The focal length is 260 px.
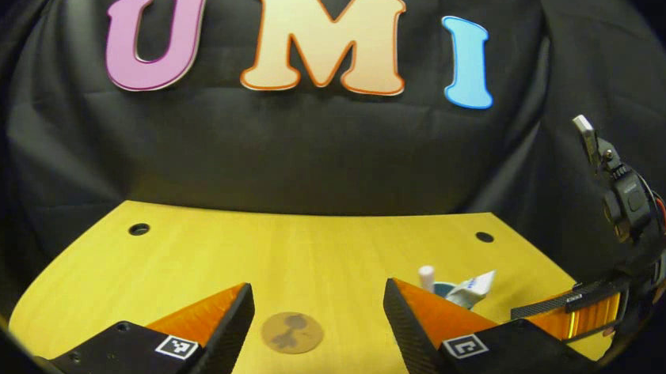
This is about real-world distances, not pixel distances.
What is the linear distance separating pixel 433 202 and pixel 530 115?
52.5 centimetres

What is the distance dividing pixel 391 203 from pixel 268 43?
1.789ft

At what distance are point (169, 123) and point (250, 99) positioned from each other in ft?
0.643

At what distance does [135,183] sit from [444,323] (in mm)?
699

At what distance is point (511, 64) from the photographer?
0.559 metres

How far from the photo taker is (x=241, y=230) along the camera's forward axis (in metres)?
0.536

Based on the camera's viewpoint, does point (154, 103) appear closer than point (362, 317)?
No

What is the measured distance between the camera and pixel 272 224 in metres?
0.577

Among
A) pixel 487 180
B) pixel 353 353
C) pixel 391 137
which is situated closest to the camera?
pixel 353 353

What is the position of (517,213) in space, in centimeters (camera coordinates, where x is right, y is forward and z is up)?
(77.1, 84.9, -13.4)

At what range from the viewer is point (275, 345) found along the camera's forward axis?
272mm

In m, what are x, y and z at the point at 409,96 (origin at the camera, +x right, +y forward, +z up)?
(0.182, 0.546, 0.240)

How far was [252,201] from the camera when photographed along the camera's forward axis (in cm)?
60.4

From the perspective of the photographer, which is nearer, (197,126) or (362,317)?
(362,317)

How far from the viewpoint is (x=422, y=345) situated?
7.8cm

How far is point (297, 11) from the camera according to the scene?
39.4 centimetres

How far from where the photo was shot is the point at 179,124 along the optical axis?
46.1cm

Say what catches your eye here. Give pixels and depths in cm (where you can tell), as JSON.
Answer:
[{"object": "coaster", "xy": [292, 331], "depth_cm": 30.1}, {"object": "desktop", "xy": [306, 253], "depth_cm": 49.3}, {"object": "cup", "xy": [446, 289]}]
